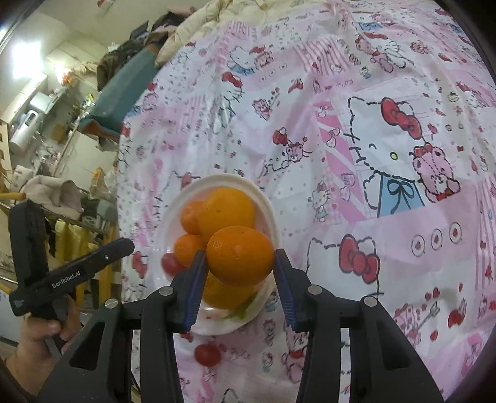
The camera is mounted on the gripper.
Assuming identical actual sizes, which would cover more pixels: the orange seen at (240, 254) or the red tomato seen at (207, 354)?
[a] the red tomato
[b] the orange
b
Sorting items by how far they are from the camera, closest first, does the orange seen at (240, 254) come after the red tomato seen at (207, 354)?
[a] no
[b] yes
a
